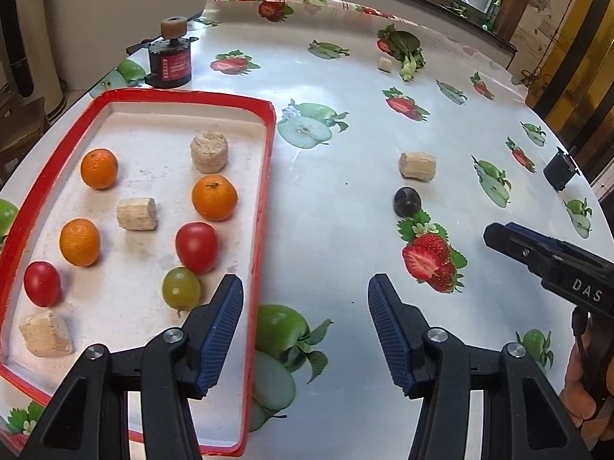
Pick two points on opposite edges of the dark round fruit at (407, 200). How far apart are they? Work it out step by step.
Physical size ≈ 2.7 cm
Edges: (407, 186), (407, 216)
Size in pixels = 216 - 186 = 30 px
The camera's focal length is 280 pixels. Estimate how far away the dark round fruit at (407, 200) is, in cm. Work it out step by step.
Depth = focal length * physical size / size in pixels = 280 * 2.7 / 30 = 25.2 cm
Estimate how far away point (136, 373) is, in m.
0.062
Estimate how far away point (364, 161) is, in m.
0.294
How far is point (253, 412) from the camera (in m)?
0.138
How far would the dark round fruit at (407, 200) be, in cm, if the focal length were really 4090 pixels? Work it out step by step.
Depth = focal length * physical size / size in pixels = 4090 * 2.7 / 30 = 368.1 cm
